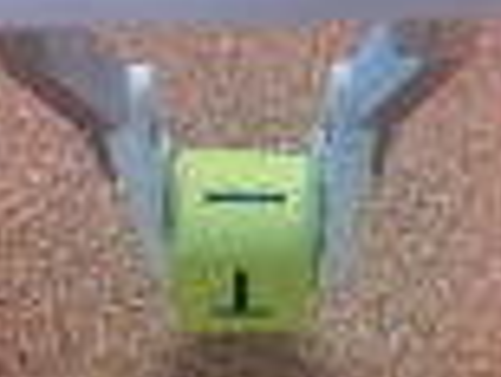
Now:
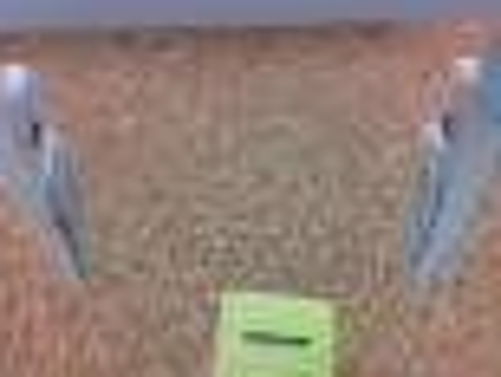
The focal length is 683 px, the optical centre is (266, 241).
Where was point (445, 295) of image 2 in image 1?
[499, 256]
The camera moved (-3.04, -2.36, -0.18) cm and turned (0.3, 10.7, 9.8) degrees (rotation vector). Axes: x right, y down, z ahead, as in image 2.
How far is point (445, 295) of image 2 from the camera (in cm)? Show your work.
In image 1: (499, 256)
Lens distortion: small
Without the rotation = (499, 256) rotated by (-0.3, -10.7, -9.8) degrees = (364, 231)
Parallax in x = 364 - 445 = -81 px
Pixels from centre = 364 - 266 = 98 px
Depth = (focal length × move right - pixels from centre × move ahead) / parallax = (683 × (-3.04) - 98 × (-0.18)) / (-81) = (-2076.32 - (-17.64)) / (-81) = -2058.68 / (-81) = 25.4 cm
